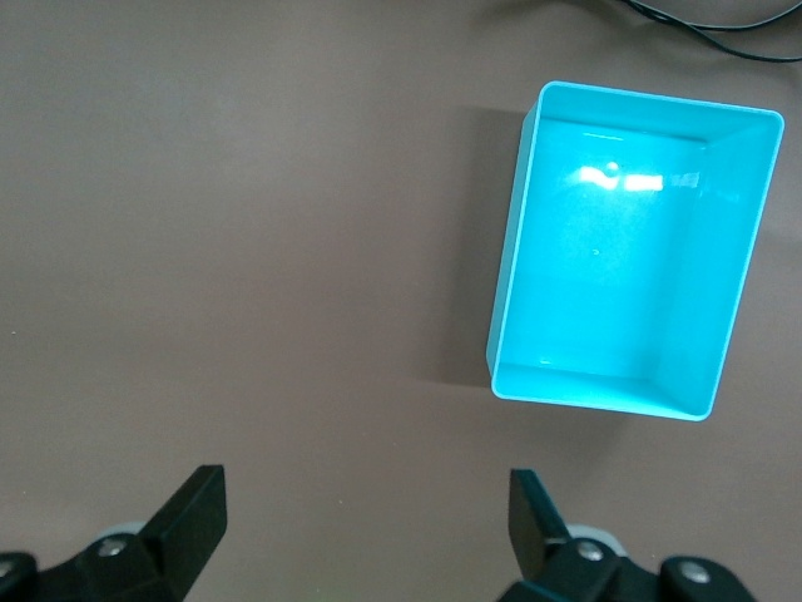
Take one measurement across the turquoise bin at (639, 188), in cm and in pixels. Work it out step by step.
Real span ≈ 31.9 cm
Edge pixels: (607, 409), (658, 95)
Span in the image = √((658 - 607)² + (409 - 95)²) = 318 px
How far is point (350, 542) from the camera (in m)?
0.659
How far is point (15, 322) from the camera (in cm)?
60.6
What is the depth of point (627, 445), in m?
0.632
